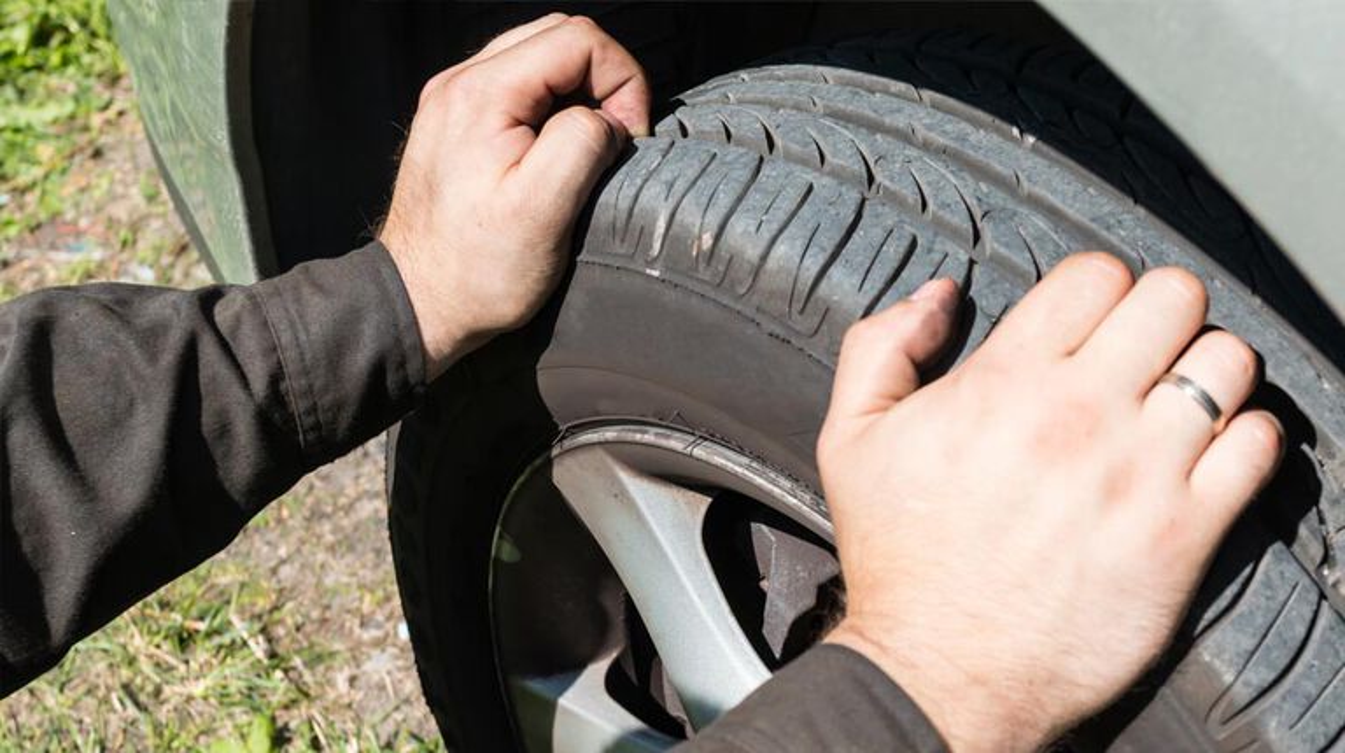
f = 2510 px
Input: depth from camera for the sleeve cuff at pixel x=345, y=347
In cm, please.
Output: 103.6cm
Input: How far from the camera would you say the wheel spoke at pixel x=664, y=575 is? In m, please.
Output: 1.037m
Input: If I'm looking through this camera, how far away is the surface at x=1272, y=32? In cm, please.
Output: 76.0cm
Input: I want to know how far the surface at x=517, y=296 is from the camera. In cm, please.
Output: 100.2cm
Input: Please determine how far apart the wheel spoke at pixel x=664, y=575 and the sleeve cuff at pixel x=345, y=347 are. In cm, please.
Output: 16.2cm
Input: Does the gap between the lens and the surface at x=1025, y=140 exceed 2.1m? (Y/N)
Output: N
